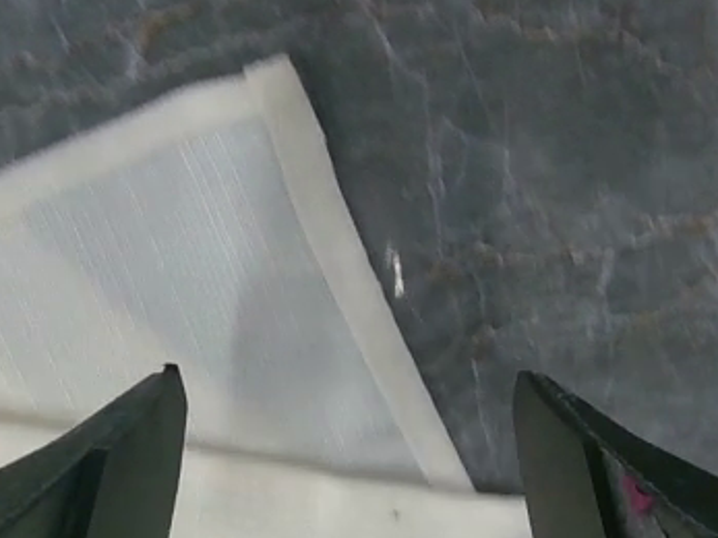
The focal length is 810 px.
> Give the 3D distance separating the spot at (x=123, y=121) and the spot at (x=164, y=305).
About 1.6 in.
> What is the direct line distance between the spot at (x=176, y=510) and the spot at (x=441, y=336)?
About 2.9 in.
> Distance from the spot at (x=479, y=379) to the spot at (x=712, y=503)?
About 4.1 in.
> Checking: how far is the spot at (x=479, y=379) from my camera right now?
About 7.5 in.
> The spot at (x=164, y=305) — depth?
About 7.1 in.
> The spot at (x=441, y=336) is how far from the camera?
About 7.4 in.
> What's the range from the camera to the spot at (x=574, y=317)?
About 7.4 in.
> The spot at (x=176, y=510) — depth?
About 7.4 in.
